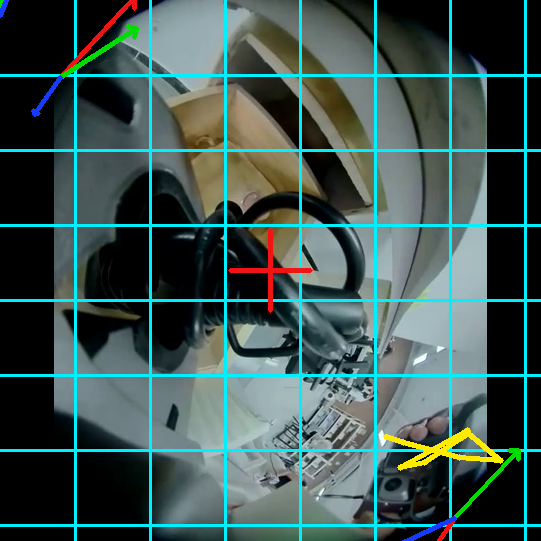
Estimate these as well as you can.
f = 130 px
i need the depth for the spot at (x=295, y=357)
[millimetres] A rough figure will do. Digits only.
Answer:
1031
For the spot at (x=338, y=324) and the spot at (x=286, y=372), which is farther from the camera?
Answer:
spot at (x=286, y=372)
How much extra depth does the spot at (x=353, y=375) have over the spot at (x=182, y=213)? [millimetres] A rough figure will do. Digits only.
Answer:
2359
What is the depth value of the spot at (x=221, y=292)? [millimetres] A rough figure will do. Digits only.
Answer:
70
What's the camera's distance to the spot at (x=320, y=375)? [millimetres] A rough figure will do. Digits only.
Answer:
766
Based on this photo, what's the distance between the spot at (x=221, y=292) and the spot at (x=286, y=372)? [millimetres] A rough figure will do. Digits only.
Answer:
1313
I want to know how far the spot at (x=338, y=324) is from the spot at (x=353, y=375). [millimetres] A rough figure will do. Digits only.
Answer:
4180
